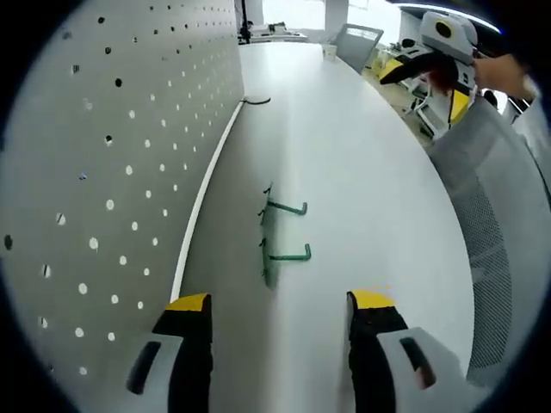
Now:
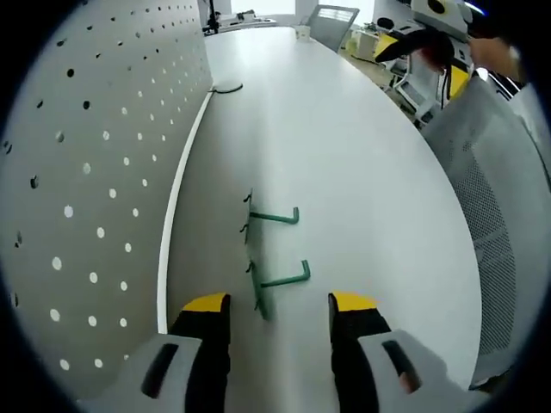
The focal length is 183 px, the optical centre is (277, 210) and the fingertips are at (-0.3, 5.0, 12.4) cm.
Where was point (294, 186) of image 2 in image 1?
[306, 185]
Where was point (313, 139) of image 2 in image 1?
[328, 150]
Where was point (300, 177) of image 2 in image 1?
[312, 179]
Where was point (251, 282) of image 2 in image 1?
[261, 254]
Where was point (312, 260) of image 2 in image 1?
[315, 245]
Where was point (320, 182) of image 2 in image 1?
[329, 184]
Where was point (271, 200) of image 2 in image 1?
[286, 193]
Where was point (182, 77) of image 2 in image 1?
[213, 79]
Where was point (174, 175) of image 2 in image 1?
[203, 175]
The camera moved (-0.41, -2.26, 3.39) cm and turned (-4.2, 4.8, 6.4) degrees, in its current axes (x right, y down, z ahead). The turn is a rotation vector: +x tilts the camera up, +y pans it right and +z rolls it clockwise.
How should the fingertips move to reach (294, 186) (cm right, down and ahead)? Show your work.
In image 1: (306, 185)
Lens distortion: small
Corrected for the turn = (306, 185) rotated by (4.2, -4.8, -6.4) degrees = (287, 169)
Parallax in y = 169 − 186 = -17 px
Pixels from centre = 169 − 210 = -41 px
Depth = (focal length × move down − pixels from centre × move ahead) / parallax = (183 × (-2.26) − (-41) × 3.39) / (-17) = (-413.58 − (-138.99)) / (-17) = -274.59 / (-17) = 16.2 cm
Right of the camera = (x − centre x) × depth / focal length = (294 − 277) × 16.2 / 183 = 1.5 cm
Down from the camera = (y − centre y) × depth / focal length = (186 − 210) × 16.2 / 183 = -2.1 cm
Offset = (right, down, depth) − fingertips = (1.5, -2.1, 16.2) − (-0.3, 5.0, 12.4) = (1.8, -7.1, 3.8) cm
Between the fingers? no
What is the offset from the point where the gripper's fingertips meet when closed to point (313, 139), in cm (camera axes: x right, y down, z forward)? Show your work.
In image 1: (328, 150)
Lens distortion: small
Corrected for the turn = (328, 150) rotated by (4.2, -4.8, -6.4) degrees = (305, 131)
Parallax in x = 305 − 313 = -8 px, too small to triangulate
Estimated depth ≈ 19.6 cm
Right of the camera ≈ 4.2 cm
Down from the camera ≈ -8.1 cm
Offset = (right, down, depth) − fingertips = (4.2, -8.1, 19.6) − (-0.3, 5.0, 12.4) = (4.5, -13.1, 7.2) cm
Between the fingers? no
